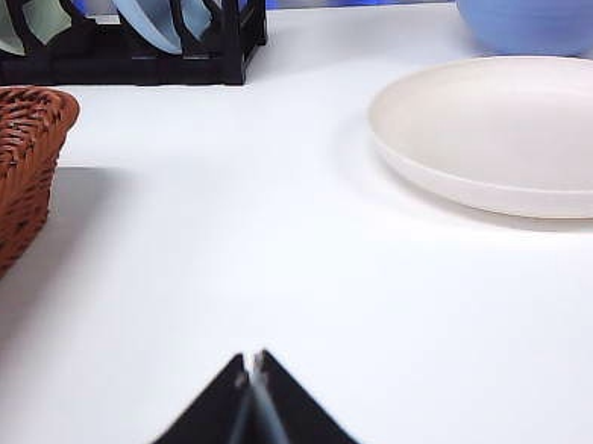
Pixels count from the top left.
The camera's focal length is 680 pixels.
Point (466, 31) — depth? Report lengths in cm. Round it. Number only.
67
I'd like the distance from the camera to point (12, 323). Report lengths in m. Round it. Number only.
0.32
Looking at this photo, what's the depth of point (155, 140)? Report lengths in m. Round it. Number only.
0.49
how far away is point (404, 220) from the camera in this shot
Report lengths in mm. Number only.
384
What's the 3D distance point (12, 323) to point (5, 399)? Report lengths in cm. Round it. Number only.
5
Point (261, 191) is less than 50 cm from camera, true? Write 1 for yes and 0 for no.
1
